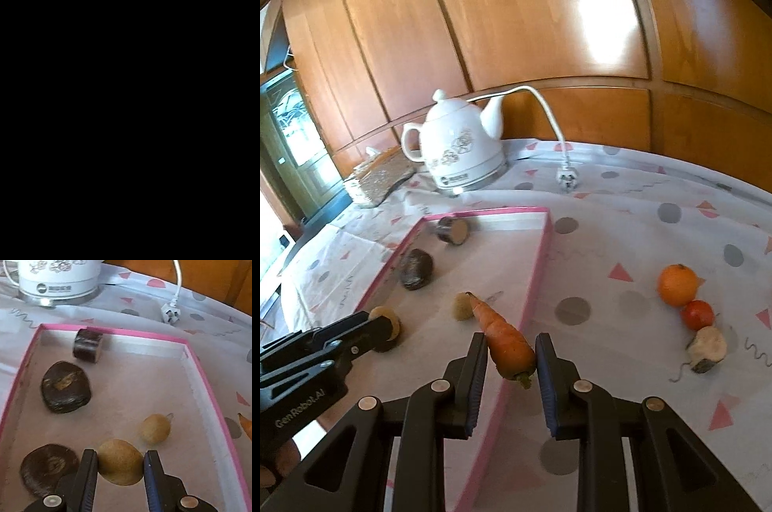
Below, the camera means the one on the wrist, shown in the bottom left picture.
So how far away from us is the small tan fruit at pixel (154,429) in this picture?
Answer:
Around 0.193 m.
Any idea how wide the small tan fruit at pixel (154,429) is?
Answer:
Around 0.027 m.
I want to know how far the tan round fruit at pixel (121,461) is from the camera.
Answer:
Around 0.115 m.
